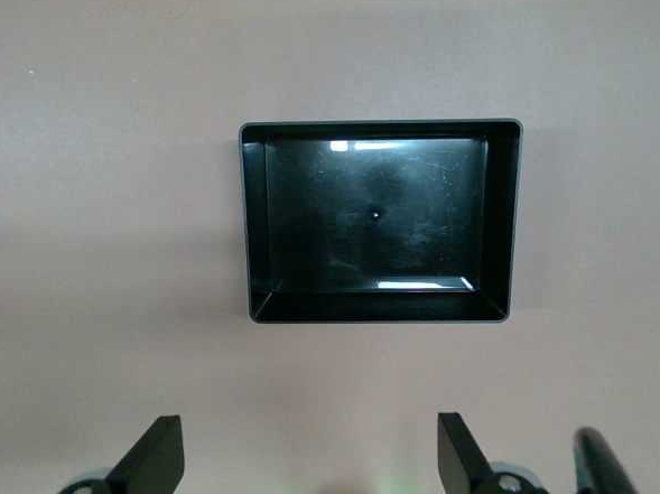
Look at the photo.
### How far does the hand need to go straight ahead to be even with the box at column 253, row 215? In millimeters, please.
401 millimeters

### how much sideways and how much vertical for the gripper to target the box
In millimeters, please.
94 millimeters to the left and 74 millimeters up

